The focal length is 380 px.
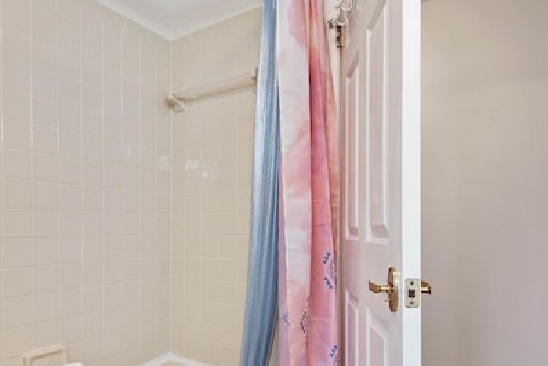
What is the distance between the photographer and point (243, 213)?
180cm

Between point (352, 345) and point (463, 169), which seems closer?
point (352, 345)

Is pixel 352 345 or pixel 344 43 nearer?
pixel 352 345

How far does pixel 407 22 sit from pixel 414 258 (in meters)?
0.52

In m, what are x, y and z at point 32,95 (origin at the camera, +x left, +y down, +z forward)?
(0.91, -0.33, 1.37)

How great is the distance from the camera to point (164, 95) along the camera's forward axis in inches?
78.9

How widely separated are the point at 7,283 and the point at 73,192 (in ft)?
1.42

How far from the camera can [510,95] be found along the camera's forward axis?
2321 millimetres

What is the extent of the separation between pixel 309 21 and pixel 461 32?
4.43ft

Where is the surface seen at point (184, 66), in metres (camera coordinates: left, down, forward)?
(0.48, -0.60, 2.04)

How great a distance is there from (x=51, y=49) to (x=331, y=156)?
1.16 m

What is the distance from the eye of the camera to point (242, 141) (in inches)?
72.5

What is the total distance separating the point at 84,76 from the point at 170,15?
699 millimetres

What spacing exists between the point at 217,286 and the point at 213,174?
55 cm

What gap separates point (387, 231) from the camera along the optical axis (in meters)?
1.05

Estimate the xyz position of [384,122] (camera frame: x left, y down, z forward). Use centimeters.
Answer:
(-28, -15, 108)

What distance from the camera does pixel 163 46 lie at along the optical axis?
2032 mm

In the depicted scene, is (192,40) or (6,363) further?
(192,40)

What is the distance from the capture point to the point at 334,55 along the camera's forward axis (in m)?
1.68

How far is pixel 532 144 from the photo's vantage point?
7.39 feet

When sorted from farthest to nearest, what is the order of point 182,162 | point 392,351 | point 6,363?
1. point 182,162
2. point 6,363
3. point 392,351

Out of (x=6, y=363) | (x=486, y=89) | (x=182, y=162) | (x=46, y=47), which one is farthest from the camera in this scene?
(x=486, y=89)

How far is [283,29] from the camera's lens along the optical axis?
1.38 metres
